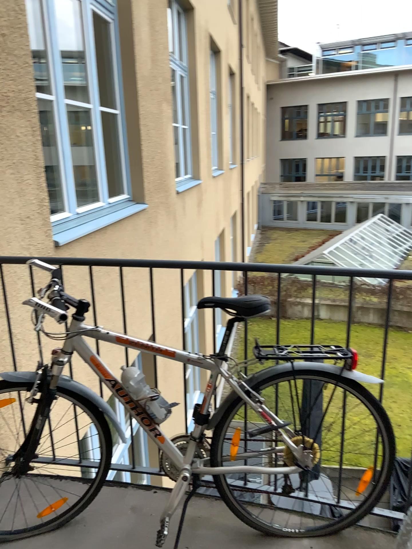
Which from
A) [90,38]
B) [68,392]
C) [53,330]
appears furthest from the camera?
[90,38]

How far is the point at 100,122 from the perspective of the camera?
4074 mm

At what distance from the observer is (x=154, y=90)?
184 inches

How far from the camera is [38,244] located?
2.40m

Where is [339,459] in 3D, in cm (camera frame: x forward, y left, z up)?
(172, -50, -72)

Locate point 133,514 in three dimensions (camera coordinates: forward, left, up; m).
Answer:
(1.84, 0.29, -0.99)

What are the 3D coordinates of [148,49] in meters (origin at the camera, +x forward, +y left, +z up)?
(4.52, 0.56, 2.17)

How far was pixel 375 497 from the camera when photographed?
1.72 meters

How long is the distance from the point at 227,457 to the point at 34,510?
0.83 meters

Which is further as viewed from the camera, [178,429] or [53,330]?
[53,330]

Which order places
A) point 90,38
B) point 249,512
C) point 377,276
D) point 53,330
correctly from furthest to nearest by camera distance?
point 90,38 > point 53,330 > point 249,512 > point 377,276

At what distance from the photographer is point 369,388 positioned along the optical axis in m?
1.69

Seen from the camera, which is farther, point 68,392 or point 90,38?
point 90,38

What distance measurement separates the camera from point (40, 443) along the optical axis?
2.05 m

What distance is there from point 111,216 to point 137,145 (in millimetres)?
1153

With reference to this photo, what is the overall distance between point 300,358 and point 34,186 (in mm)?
1596

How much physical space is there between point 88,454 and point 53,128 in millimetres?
2108

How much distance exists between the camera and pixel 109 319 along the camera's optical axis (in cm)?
359

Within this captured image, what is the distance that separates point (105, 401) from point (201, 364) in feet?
1.33

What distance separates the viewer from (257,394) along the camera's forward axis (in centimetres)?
182

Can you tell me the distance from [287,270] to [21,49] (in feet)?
5.46

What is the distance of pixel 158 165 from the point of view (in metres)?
4.85

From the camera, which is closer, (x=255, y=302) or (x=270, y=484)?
(x=255, y=302)
